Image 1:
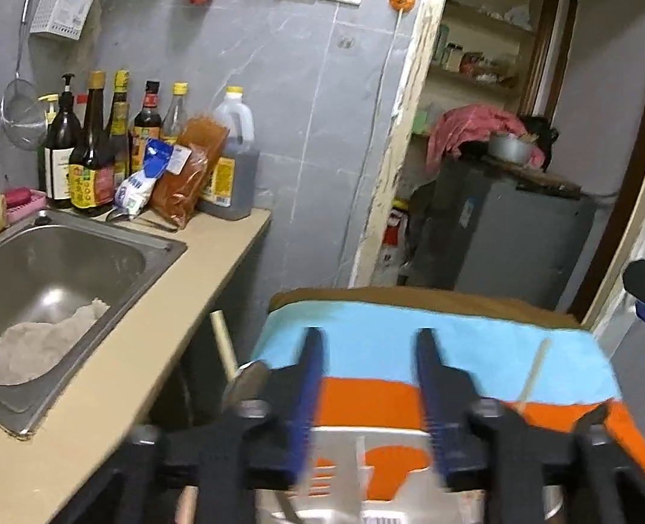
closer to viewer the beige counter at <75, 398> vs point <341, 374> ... the beige counter at <75, 398>
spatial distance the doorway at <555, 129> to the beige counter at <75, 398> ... 202.4 cm
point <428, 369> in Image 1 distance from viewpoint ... 10.0 cm
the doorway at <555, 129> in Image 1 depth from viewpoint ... 150.0 cm
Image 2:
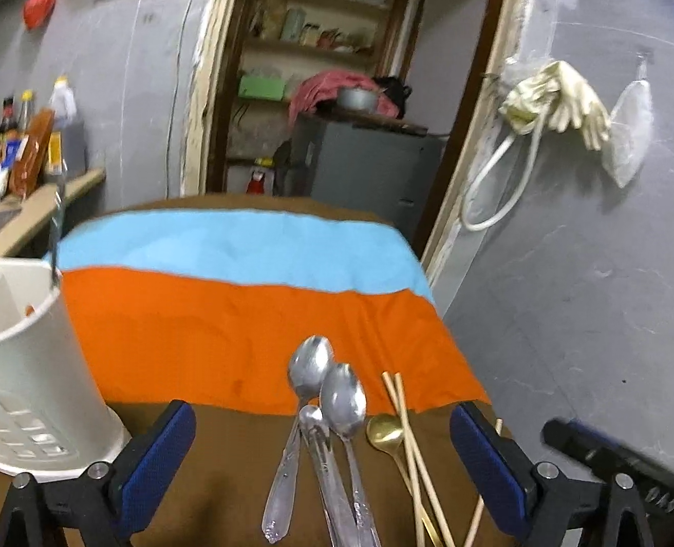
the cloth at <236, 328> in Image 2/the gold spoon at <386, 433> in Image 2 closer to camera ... the gold spoon
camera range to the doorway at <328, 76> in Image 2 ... 147.4 cm
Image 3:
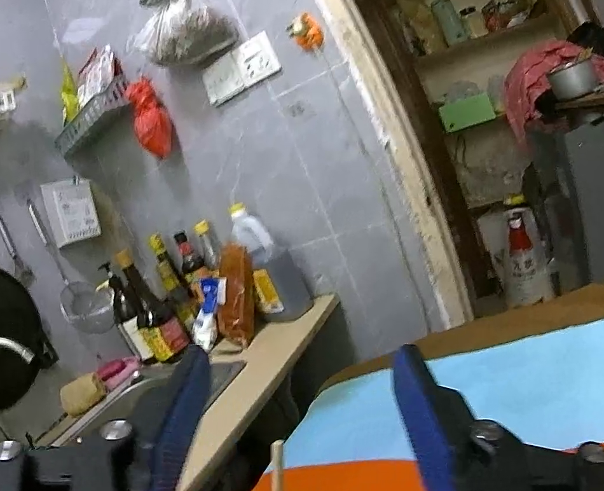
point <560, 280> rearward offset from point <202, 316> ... 56.5 cm
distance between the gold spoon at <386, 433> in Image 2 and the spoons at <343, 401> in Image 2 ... 3.9 cm
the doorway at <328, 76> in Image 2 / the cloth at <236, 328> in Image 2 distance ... 164.8 cm
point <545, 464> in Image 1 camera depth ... 6.0 cm
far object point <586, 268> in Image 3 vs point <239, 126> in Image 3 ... point <586, 268> in Image 3
